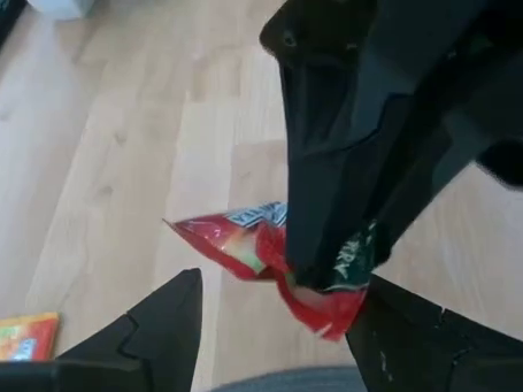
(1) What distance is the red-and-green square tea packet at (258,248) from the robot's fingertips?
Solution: 1.0 centimetres.
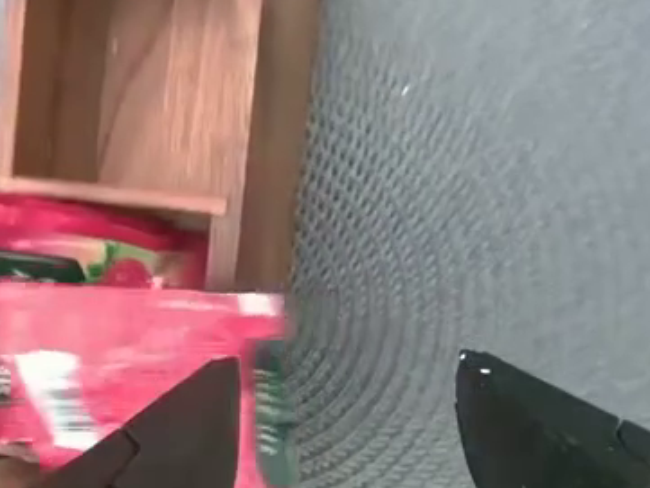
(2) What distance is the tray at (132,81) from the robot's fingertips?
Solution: 13.0 centimetres.
